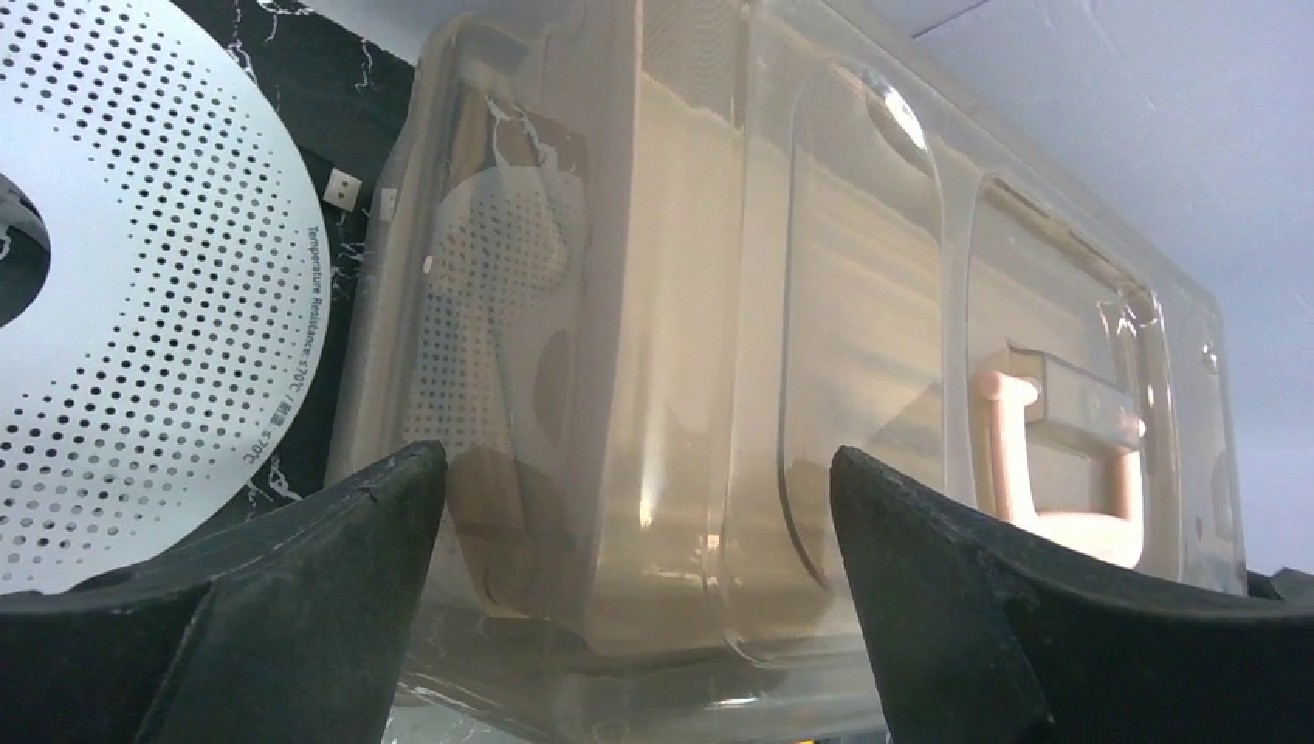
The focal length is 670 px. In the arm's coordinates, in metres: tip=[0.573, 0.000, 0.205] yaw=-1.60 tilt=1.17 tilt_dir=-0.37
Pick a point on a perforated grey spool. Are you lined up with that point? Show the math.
Perforated grey spool: at (166, 337)
Where the gripper would land, going straight down: (634, 458)
Offset right in the picture ≈ -0.083 m
Offset up in the picture ≈ 0.038 m
Picture right, in the arm's axes = (cos(yaw), sin(yaw)) = (cos(-1.60), sin(-1.60)) = (-0.029, -1.000)
Picture up, in the arm's axes = (-sin(yaw), cos(yaw)) = (1.000, -0.029)
Move = offset right · picture right + offset up · picture up = -0.083 · (-0.029, -1.000) + 0.038 · (1.000, -0.029) = (0.040, 0.082) m
Goal = tip + move = (0.573, 0.000) + (0.040, 0.082) = (0.613, 0.082) m
Length of the move = √(0.040² + 0.082²) = 0.091 m
Lined up (within 0.02 m)? 0.091 ≥ 0.02, so no
